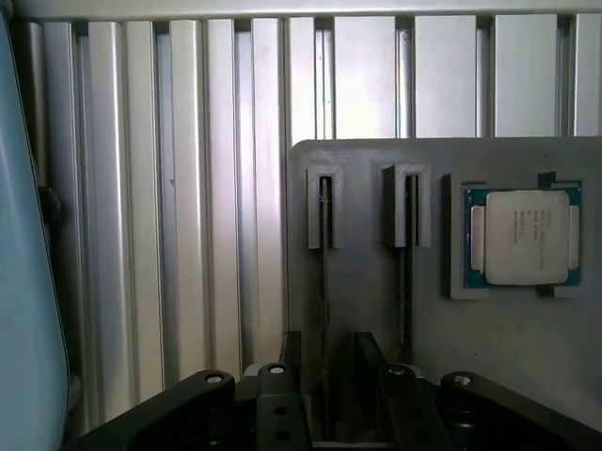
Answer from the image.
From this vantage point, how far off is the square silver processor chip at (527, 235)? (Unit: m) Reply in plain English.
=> The z-distance from the camera to the square silver processor chip at (527, 235) is 0.163 m.
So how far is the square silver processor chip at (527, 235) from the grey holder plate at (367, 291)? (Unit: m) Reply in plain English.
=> distance from the square silver processor chip at (527, 235) to the grey holder plate at (367, 291) is roughly 0.076 m
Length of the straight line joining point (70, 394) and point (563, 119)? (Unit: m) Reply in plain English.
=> As the crow flies, point (70, 394) to point (563, 119) is 0.271 m.
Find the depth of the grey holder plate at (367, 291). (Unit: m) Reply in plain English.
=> The range from the camera to the grey holder plate at (367, 291) is 0.179 m.
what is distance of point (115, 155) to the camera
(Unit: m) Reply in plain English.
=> From where the picture was taken, point (115, 155) is about 0.185 m away.
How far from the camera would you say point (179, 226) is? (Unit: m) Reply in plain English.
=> Point (179, 226) is at a depth of 0.186 m.
